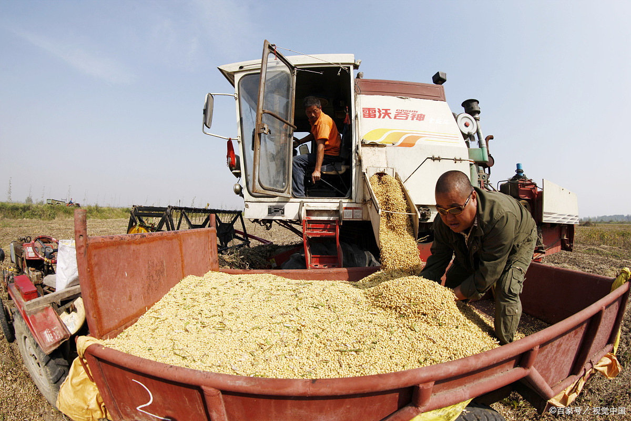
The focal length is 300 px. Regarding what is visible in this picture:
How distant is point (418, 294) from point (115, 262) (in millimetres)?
2189

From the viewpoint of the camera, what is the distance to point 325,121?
4.38 metres

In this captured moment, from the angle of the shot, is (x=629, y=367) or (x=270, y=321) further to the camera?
(x=629, y=367)

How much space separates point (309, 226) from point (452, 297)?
2174mm

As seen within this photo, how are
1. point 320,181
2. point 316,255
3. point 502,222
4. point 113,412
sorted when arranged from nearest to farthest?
point 113,412, point 502,222, point 316,255, point 320,181

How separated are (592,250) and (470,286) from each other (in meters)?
12.7

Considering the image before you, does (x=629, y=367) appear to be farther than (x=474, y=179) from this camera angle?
No

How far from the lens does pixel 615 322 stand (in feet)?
8.11

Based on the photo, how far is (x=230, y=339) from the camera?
2027mm

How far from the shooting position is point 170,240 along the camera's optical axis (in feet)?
9.09

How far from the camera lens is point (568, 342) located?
2.04 m

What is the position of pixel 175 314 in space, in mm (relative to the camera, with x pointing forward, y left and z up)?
(2350, 1087, -805)

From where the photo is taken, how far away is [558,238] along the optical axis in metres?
5.06

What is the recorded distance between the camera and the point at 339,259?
395 centimetres

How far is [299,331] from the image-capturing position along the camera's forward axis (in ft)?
6.94

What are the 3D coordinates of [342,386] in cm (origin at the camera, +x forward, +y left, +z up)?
(135, -12, -78)

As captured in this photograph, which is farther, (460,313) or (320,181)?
(320,181)

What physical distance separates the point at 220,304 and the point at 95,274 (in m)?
0.93

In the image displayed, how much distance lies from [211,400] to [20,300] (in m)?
2.15

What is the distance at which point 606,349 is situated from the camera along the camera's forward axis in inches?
97.4

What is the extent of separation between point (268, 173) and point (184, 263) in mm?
1592

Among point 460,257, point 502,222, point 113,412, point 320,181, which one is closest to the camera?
point 113,412

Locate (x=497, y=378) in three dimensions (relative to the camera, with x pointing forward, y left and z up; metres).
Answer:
(1.67, -1.00, -0.93)
